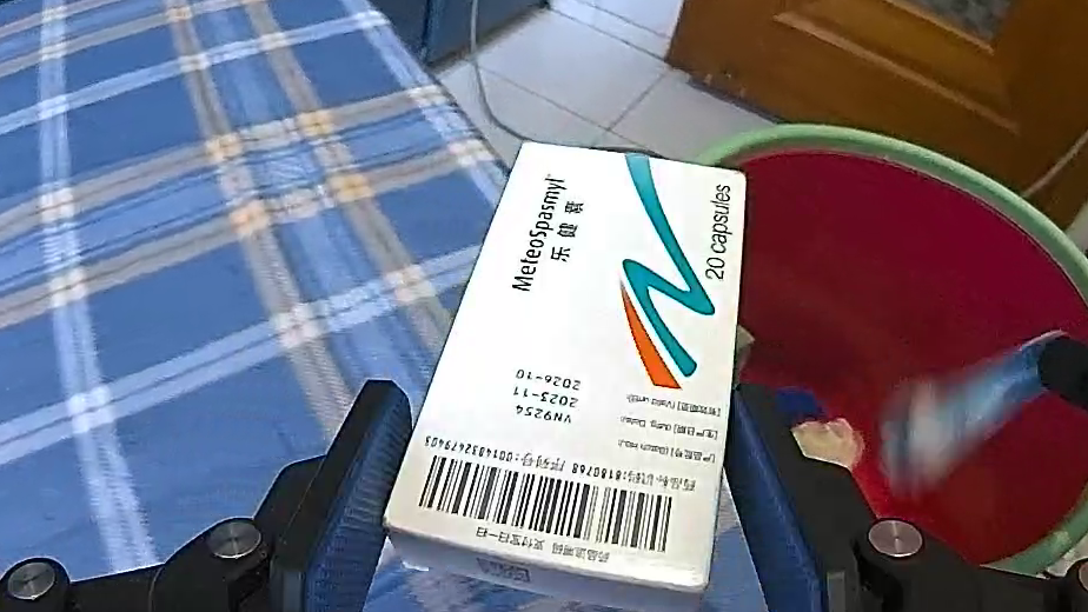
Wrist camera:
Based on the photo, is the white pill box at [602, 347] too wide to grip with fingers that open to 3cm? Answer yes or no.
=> yes
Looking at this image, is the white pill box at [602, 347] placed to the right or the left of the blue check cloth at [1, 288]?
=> right
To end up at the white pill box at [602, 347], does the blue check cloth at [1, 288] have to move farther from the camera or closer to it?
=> closer
